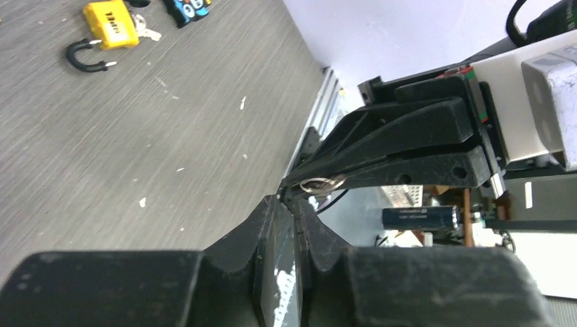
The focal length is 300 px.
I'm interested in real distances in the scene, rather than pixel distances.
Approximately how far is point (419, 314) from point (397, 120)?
158mm

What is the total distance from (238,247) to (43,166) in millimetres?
291

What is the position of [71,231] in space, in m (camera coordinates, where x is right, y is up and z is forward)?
(-0.210, -0.066, 0.291)

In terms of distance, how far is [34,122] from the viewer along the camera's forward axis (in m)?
0.277

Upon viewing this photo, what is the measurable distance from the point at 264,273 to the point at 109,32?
339 mm

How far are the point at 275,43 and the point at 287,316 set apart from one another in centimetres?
51.3

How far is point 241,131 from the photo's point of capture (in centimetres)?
49.6

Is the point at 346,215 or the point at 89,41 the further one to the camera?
the point at 346,215

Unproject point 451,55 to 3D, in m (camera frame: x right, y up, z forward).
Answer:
(0.355, 0.236, 0.655)

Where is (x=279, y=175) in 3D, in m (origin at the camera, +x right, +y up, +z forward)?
(-0.017, -0.022, 0.566)

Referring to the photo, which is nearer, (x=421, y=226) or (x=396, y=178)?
(x=396, y=178)

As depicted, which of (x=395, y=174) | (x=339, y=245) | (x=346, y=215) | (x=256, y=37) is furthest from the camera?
(x=346, y=215)

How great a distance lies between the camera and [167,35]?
0.404 m

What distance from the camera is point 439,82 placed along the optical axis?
0.540ft

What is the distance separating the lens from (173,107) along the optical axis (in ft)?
1.309

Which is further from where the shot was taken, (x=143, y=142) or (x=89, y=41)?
(x=143, y=142)

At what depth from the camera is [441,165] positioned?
0.558 ft

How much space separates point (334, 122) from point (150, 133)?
49.5cm

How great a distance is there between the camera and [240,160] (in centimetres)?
48.7

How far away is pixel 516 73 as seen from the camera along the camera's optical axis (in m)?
0.149

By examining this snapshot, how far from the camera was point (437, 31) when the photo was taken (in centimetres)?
62.6

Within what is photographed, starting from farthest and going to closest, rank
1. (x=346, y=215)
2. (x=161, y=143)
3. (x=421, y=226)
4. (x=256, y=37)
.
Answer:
(x=421, y=226) > (x=346, y=215) > (x=256, y=37) > (x=161, y=143)

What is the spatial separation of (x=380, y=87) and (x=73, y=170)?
0.297 m
